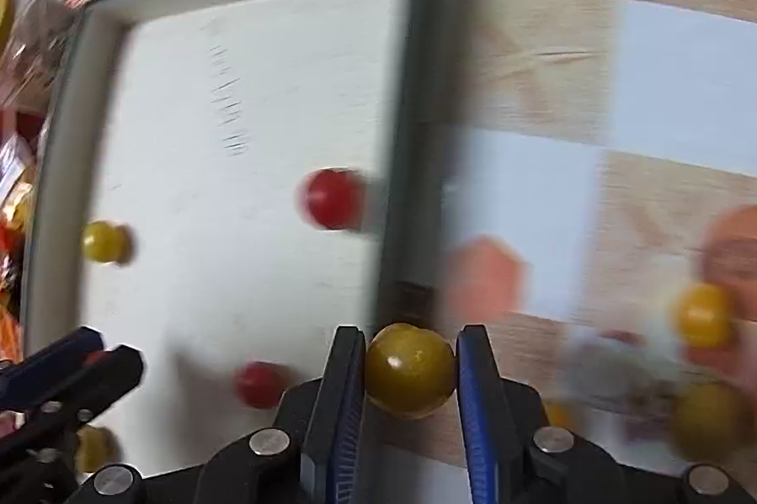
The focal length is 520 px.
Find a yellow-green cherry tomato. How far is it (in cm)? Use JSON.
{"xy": [411, 367], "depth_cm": 10.5}
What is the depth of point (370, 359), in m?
0.110
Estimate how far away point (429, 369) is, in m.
0.106
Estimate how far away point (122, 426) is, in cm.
23.2
